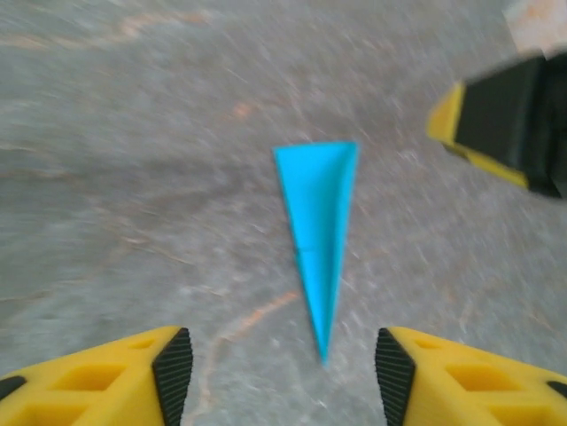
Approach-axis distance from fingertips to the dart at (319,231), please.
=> 0.200 meters
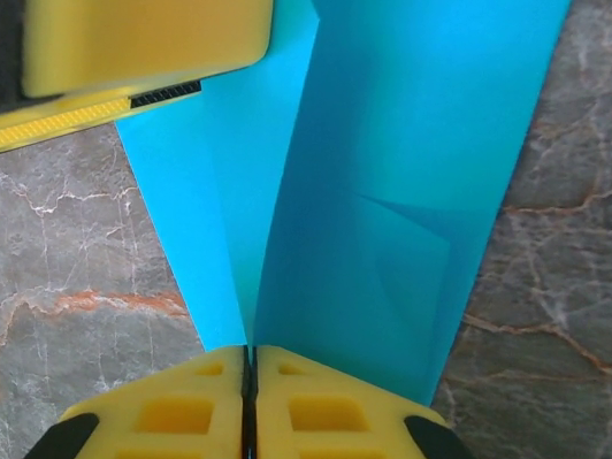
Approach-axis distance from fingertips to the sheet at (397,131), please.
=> 0.007 meters
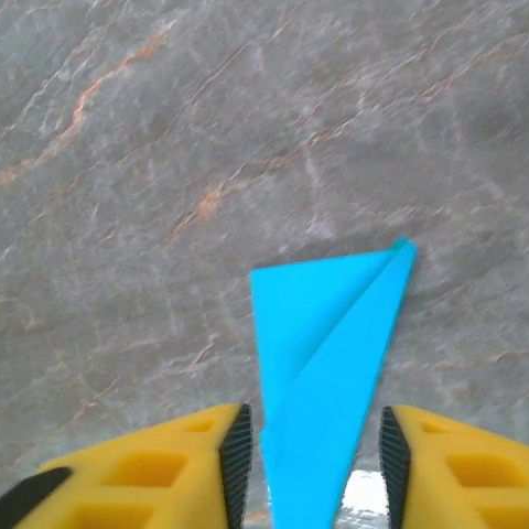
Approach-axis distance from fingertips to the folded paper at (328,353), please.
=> 0.096 meters
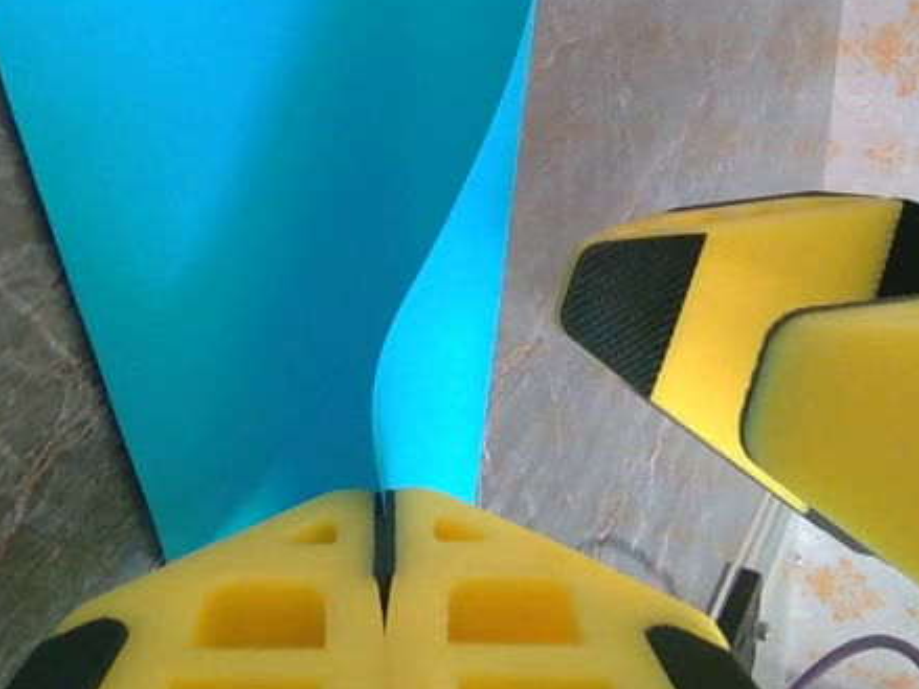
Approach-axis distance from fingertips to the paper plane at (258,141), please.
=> 0.018 meters
